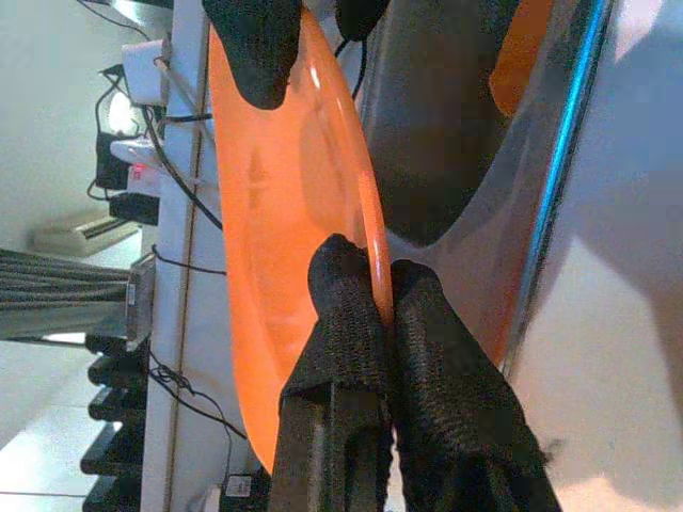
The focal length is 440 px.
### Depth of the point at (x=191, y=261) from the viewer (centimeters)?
approximately 59.6 cm

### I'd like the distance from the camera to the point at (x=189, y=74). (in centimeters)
approximately 53.3 cm

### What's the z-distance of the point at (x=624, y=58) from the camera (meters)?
approximately 0.105 m

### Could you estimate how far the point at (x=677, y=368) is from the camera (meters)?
approximately 0.085 m

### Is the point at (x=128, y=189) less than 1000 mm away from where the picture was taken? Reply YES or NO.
YES

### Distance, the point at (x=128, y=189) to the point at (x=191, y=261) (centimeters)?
approximately 14.9 cm

